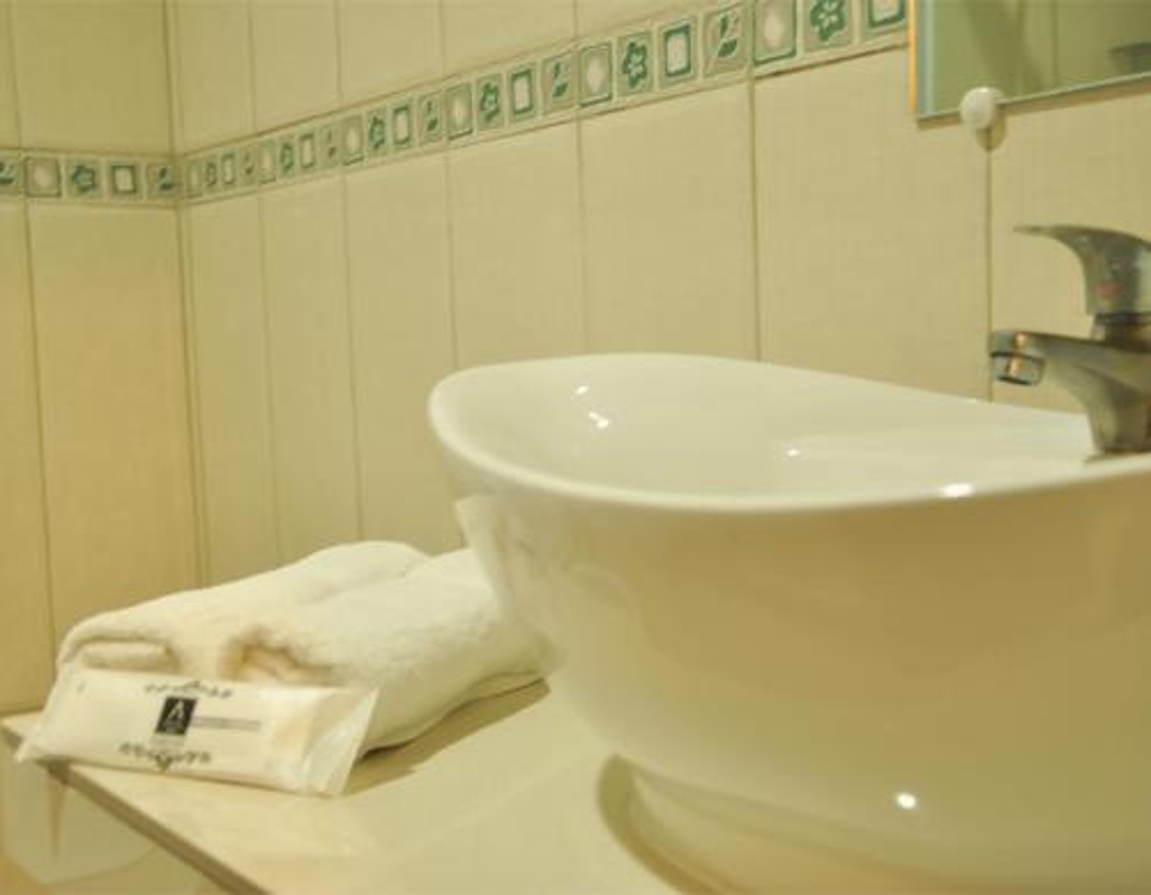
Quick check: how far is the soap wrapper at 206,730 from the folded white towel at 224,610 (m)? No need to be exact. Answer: 0.07 m
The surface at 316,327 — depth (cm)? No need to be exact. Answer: 124 cm
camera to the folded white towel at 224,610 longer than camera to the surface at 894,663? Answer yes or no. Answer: yes
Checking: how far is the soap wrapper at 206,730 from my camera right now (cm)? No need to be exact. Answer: 81 cm
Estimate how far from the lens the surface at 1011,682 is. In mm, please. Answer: 622 mm
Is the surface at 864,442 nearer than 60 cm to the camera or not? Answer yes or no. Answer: no
